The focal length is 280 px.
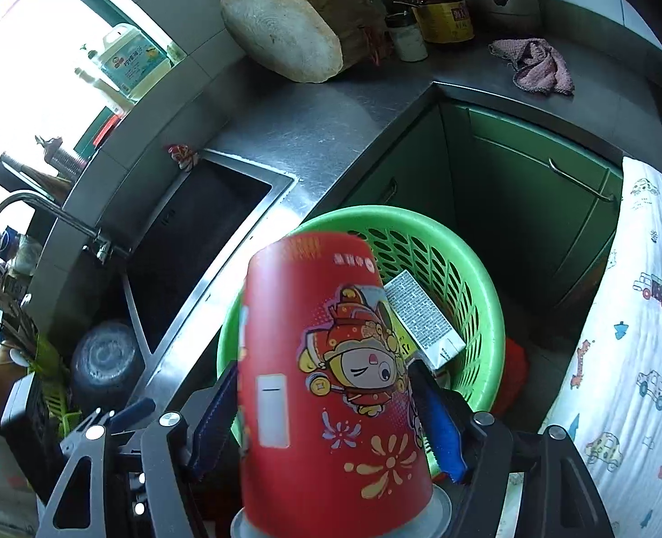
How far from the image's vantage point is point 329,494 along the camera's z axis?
0.056m

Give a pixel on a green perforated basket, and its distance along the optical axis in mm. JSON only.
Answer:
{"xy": [494, 301], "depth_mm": 181}

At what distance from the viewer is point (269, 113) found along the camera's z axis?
21.05 inches

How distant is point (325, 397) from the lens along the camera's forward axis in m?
0.071

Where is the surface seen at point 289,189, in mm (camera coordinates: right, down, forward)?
(-57, -111, 376)

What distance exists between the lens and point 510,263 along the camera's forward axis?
2.125ft

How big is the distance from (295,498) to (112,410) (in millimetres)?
631

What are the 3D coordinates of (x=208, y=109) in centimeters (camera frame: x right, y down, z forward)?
(-31.3, -42.4, 59.4)

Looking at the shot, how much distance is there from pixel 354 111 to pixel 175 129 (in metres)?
0.467

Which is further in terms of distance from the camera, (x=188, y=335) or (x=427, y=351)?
(x=188, y=335)

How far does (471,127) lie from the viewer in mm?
406

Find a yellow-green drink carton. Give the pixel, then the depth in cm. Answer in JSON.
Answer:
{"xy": [420, 319], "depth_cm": 27.5}

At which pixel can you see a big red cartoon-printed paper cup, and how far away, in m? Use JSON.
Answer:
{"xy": [325, 392], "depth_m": 0.071}

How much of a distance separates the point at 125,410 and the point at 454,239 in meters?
0.340

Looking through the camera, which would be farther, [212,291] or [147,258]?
[147,258]

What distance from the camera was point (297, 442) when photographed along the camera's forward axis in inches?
2.55

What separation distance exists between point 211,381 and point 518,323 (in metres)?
0.910

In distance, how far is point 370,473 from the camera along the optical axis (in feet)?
0.202

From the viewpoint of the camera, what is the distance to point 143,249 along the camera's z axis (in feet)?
1.873

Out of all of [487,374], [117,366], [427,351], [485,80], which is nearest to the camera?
[487,374]
